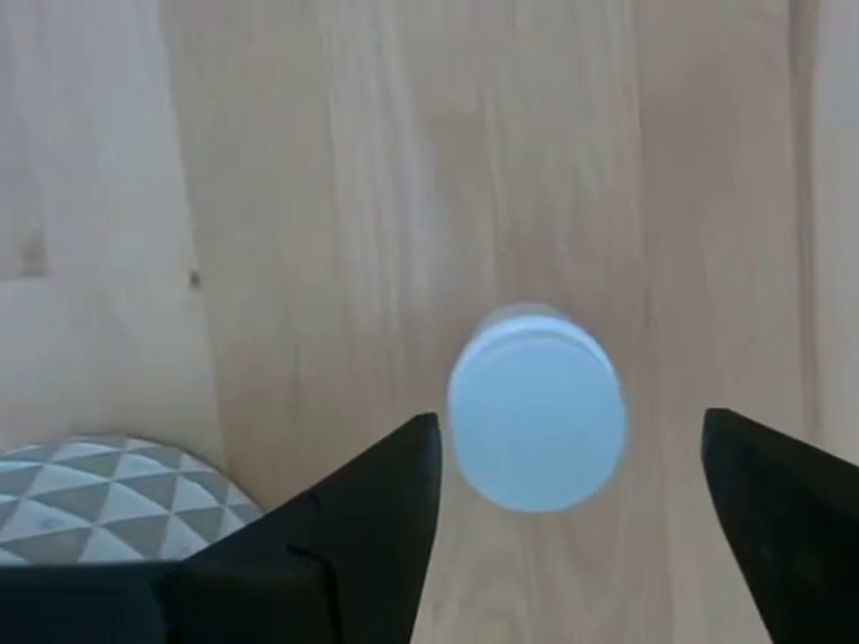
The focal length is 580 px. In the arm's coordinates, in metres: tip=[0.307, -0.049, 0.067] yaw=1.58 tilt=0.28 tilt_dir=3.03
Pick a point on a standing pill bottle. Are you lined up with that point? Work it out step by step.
Standing pill bottle: at (535, 410)
Going straight down, the gripper lands at: (565, 424)
Error right in the image ≈ -0.006 m
Error up in the image ≈ 0.003 m
Image right, in the arm's axes = (cos(yaw), sin(yaw)) = (cos(1.58), sin(1.58)) = (-0.009, 1.000)
Image up, in the arm's axes = (-sin(yaw), cos(yaw)) = (-1.000, -0.009)
Move = error right × image right + error up × image up = -0.006 × (-0.009, 1.000) + 0.003 × (-1.000, -0.009) = (-0.003, -0.006) m
New position = tip + move = (0.307, -0.049) + (-0.003, -0.006) = (0.304, -0.055) m
Length of the move = √((-0.003)² + (-0.006)²) = 0.007 m
Lined up (within 0.02 m)? 0.007 < 0.02, so yes
